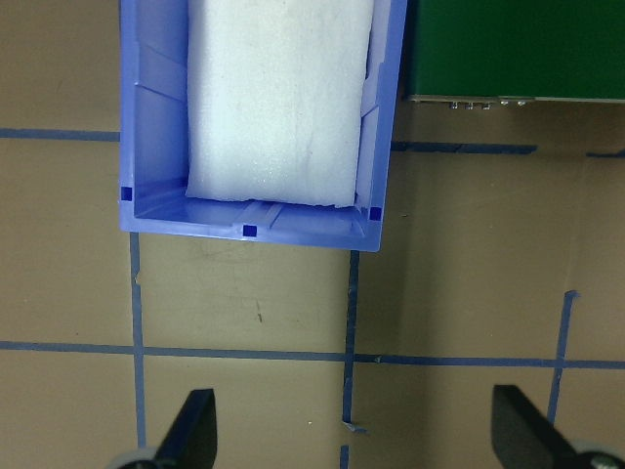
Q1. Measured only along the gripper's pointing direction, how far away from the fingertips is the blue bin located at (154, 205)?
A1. Around 22.9 centimetres forward.

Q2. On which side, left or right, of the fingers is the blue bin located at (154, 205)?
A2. Should be left.

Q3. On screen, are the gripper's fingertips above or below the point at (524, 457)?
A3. The gripper's fingertips appear above the point at (524, 457) in the picture.

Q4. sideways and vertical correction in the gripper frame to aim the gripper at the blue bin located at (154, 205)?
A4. You'd move 15.0 centimetres left and 5.8 centimetres up.

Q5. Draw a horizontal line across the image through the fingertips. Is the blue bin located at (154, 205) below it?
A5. No.

